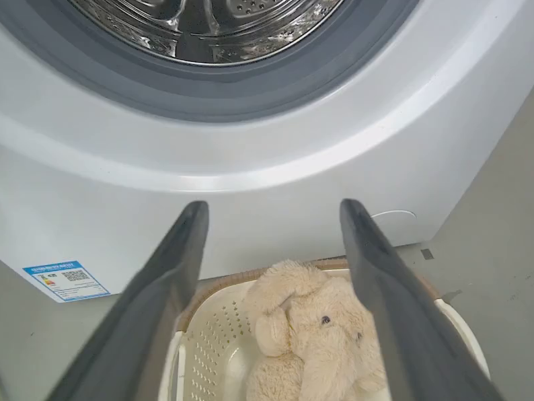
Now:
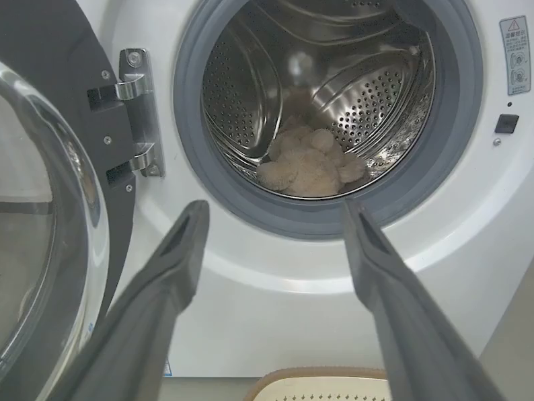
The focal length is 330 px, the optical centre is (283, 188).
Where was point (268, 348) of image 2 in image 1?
[210, 252]
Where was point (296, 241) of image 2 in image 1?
[213, 127]
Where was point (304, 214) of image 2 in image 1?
[219, 87]
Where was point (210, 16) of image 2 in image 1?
out of view
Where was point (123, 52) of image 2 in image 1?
out of view
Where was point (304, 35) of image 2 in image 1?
out of view
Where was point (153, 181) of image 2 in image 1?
out of view
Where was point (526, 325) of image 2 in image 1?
[488, 183]
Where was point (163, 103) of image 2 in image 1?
out of view
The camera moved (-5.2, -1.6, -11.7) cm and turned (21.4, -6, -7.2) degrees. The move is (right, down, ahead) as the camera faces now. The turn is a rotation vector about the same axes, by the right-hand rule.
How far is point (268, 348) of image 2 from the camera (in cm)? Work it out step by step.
In image 1: (210, 252)
Lens distortion: small
With the camera's turn undone = (210, 252) rotated by (-21.4, 6, 7.2) degrees = (221, 384)
Disparity in x = 221 - 268 = -47 px
Pixels from centre = 221 - 283 = -62 px
Depth = (focal length * move right - pixels from centre * move ahead) / disparity = (330 * (-5.2) - (-62) * (-11.7)) / (-47) = (-1716 - 725.4) / (-47) = -2441.4 / (-47) = 51.9 cm
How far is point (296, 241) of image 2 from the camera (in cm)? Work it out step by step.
In image 1: (213, 127)
Lens distortion: small
With the camera's turn undone = (213, 127) rotated by (-21.4, 6, 7.2) degrees = (249, 245)
Disparity in x = 249 - 296 = -47 px
Pixels from centre = 249 - 283 = -34 px
Depth = (focal length * move right - pixels from centre * move ahead) / disparity = (330 * (-5.2) - (-34) * (-11.7)) / (-47) = (-1716 - 397.8) / (-47) = -2113.8 / (-47) = 45.0 cm
